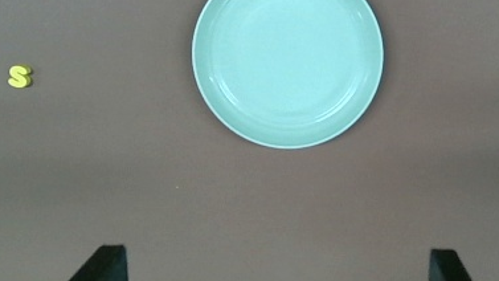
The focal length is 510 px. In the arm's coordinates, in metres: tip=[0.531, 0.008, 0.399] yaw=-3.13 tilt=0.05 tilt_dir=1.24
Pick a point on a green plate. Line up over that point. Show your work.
Green plate: pixel (289, 53)
Going straight down, the gripper lands at: (310, 68)
Error right in the picture ≈ -0.022 m
Error up in the picture ≈ 0.016 m
Picture right, in the arm's axes = (cos(yaw), sin(yaw)) = (cos(-3.13), sin(-3.13)) = (-1.000, -0.012)
Picture up, in the arm's axes = (-sin(yaw), cos(yaw)) = (0.012, -1.000)
Move = error right × picture right + error up × picture up = -0.022 × (-1.000, -0.012) + 0.016 × (0.012, -1.000) = (0.022, -0.016) m
Goal = tip + move = (0.531, 0.008) + (0.022, -0.016) = (0.553, -0.008) m
Distance to move = √(0.022² + (-0.016)²) = 0.027 m
Lined up before the move (within 0.02 m)? 0.027 ≥ 0.02, so no
